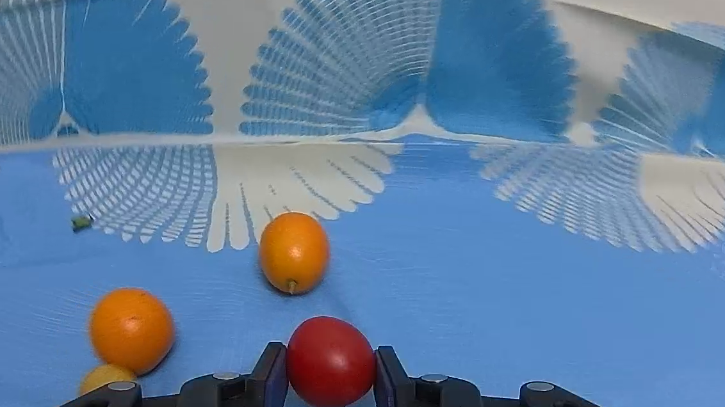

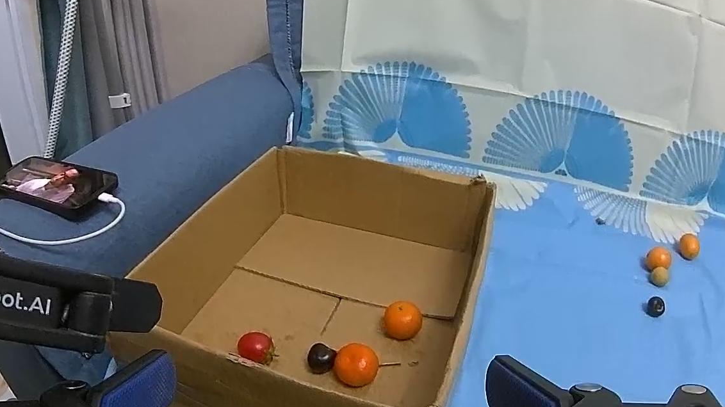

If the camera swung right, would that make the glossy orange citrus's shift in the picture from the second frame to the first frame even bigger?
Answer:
yes
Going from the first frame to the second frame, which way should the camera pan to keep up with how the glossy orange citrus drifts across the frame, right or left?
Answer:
right
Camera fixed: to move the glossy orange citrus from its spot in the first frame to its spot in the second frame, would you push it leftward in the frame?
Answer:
no
